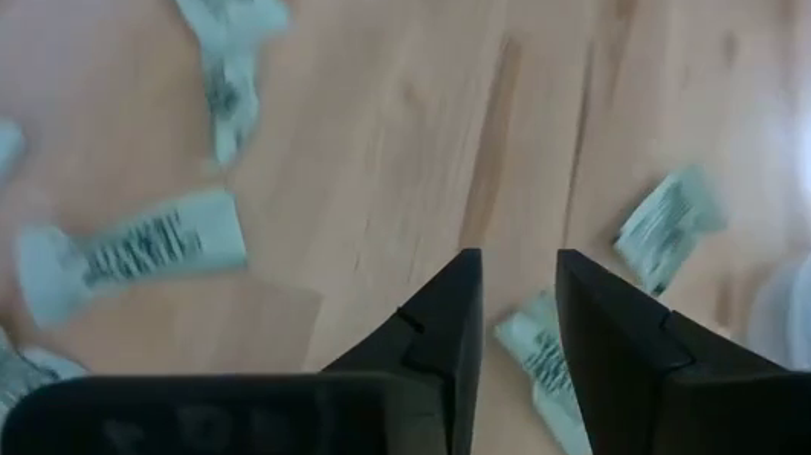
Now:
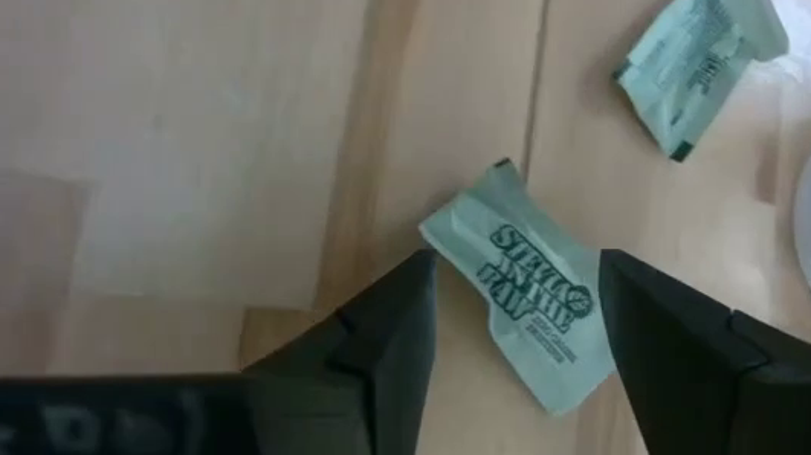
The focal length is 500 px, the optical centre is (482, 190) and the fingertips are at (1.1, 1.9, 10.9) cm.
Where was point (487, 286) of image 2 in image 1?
[532, 371]
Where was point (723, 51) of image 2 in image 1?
[683, 226]
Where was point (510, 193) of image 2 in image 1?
[547, 312]
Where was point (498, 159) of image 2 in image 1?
[540, 291]
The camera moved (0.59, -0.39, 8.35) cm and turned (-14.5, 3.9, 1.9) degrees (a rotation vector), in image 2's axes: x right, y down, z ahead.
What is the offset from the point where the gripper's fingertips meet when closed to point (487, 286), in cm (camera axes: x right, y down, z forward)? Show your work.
In image 1: (532, 371)
Lens distortion: small
Without the rotation = (532, 371) rotated by (14.5, -3.9, -1.9) degrees = (499, 236)
Parallax in y = 236 − 286 = -50 px
Pixels from centre = 236 − 190 = 46 px
Depth = (focal length × move down − pixels from centre × move ahead) / parallax = (500 × (-0.39) − 46 × 8.35) / (-50) = (-195 − 384.1) / (-50) = -579.1 / (-50) = 11.6 cm
Right of the camera = (x − centre x) × depth / focal length = (487 − 482) × 11.6 / 500 = 0.1 cm
Down from the camera = (y − centre y) × depth / focal length = (286 − 190) × 11.6 / 500 = 2.2 cm
Offset = (right, down, depth) − fingertips = (0.1, 2.2, 11.6) − (1.1, 1.9, 10.9) = (-1.0, 0.3, 0.7) cm
Between the fingers? maybe
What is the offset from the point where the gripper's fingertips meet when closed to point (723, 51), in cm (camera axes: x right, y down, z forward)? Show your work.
In image 1: (683, 226)
Lens distortion: small
Without the rotation = (683, 226) rotated by (14.5, -3.9, -1.9) degrees = (646, 93)
Parallax in x = 646 − 723 = -77 px
Pixels from centre = 646 − 482 = 164 px
Depth = (focal length × move right − pixels from centre × move ahead) / parallax = (500 × 0.59 − 164 × 8.35) / (-77) = (295 − 1369.4) / (-77) = -1074.4 / (-77) = 14.0 cm
Right of the camera = (x − centre x) × depth / focal length = (723 − 482) × 14.0 / 500 = 6.7 cm
Down from the camera = (y − centre y) × depth / focal length = (51 − 190) × 14.0 / 500 = -3.9 cm
Offset = (right, down, depth) − fingertips = (6.7, -3.9, 14.0) − (1.1, 1.9, 10.9) = (5.6, -5.8, 3.1) cm
Between the fingers? no
